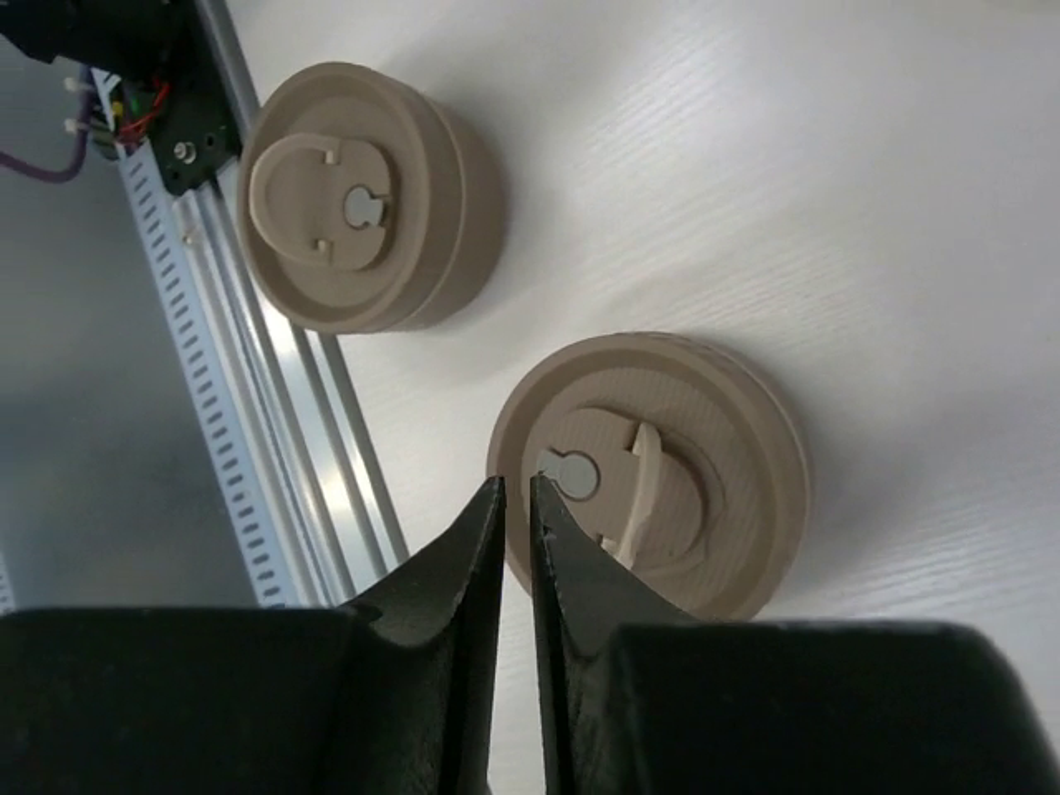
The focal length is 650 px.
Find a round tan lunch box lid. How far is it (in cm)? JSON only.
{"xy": [671, 448], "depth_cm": 22.6}
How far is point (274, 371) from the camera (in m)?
0.405
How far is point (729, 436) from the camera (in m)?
0.216
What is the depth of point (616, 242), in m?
0.289
